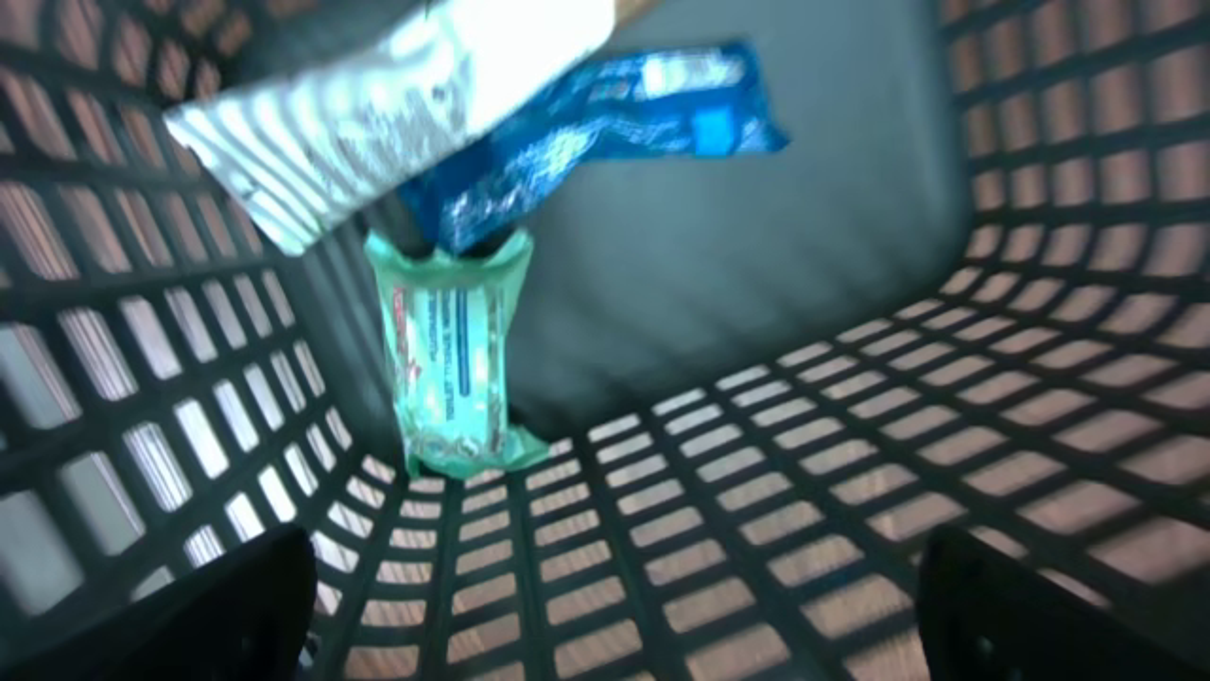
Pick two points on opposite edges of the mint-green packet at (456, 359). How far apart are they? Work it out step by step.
Real size ≈ 10.7 cm
Opposite edges: (449, 256), (466, 476)
Size in the image = √((466 - 449)² + (476 - 256)²) = 221 px
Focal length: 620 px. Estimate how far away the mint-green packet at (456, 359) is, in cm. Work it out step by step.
Distance = focal length · real size / size in the image = 620 · 10.7 / 221 = 30.0 cm
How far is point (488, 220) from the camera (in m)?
0.286
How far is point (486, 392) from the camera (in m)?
0.283
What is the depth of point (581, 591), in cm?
20.9
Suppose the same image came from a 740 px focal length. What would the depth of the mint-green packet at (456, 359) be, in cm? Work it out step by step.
Distance = focal length · real size / size in the image = 740 · 10.7 / 221 = 35.8 cm
